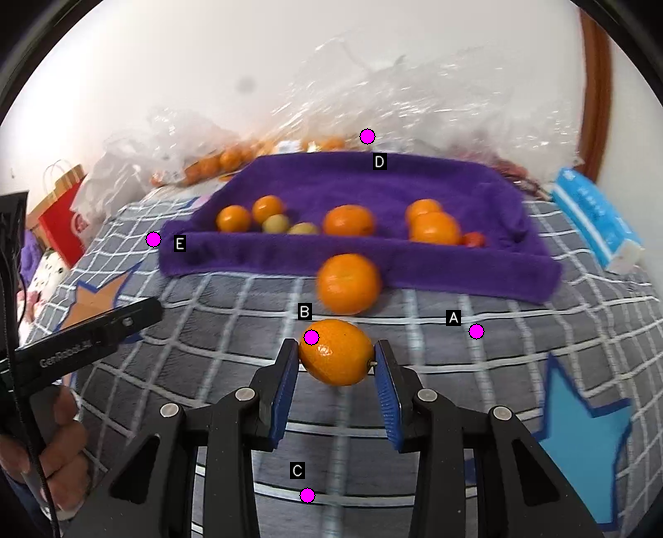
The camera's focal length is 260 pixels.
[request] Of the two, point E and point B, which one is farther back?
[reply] point E
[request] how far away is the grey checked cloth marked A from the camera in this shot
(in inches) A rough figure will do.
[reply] 6
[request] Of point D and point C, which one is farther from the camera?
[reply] point D
